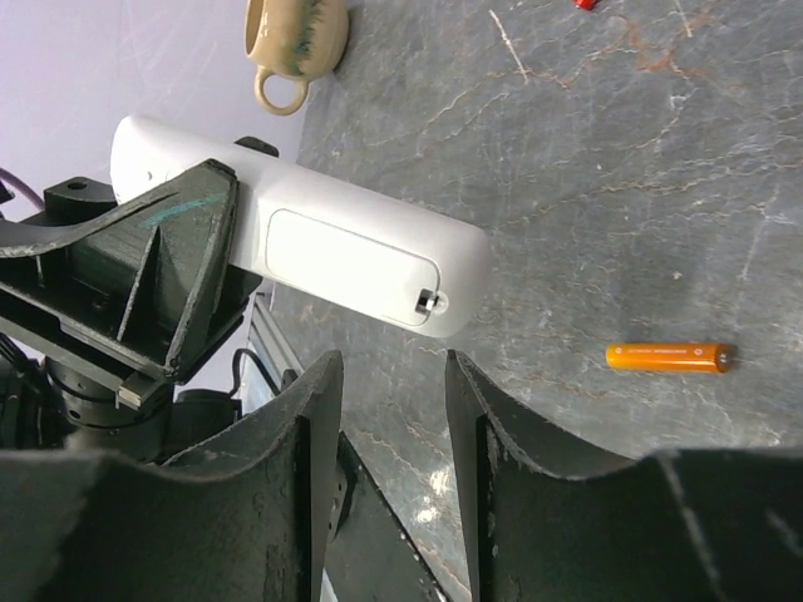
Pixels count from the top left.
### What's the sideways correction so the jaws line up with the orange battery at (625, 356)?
Close to 3.6 in right.

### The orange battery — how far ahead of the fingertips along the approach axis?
Around 0.9 in to go.

